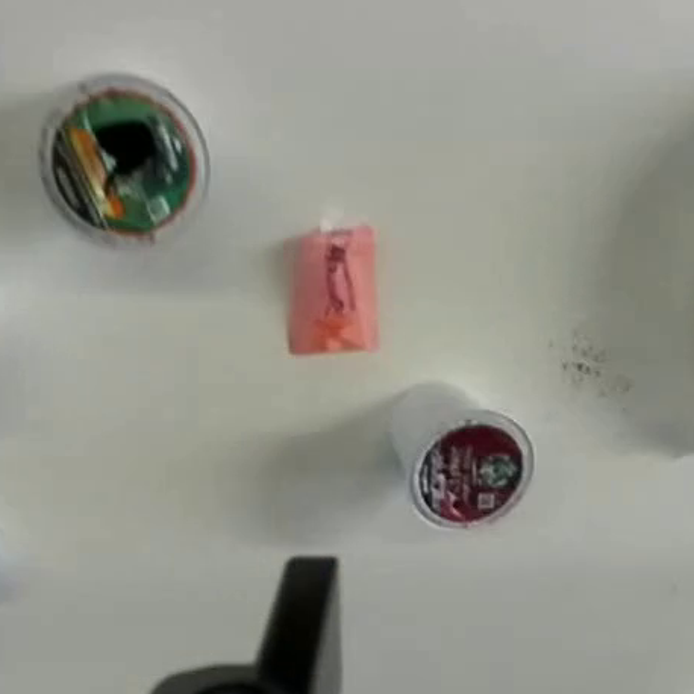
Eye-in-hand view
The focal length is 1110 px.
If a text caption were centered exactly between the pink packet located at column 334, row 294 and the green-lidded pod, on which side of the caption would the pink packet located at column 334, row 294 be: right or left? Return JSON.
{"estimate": "right"}
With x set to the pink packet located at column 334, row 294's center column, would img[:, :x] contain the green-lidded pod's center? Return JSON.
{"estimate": "yes"}
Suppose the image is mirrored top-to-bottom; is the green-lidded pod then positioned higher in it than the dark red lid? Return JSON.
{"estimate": "no"}
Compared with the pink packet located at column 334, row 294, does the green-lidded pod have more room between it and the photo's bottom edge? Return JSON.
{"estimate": "yes"}
